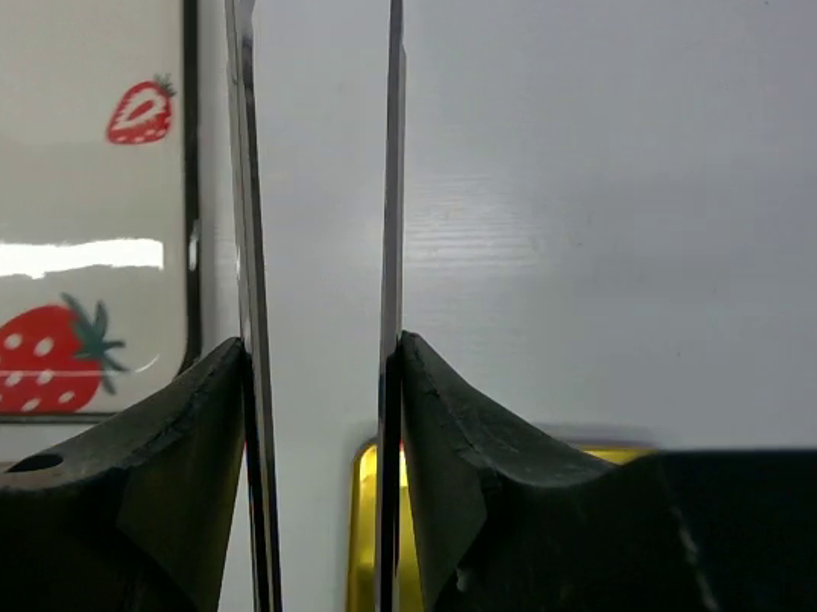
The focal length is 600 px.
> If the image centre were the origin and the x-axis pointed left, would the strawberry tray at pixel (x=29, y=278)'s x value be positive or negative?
Positive
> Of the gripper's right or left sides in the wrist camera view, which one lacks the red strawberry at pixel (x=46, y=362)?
Right
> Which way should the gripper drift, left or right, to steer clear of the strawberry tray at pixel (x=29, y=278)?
Right
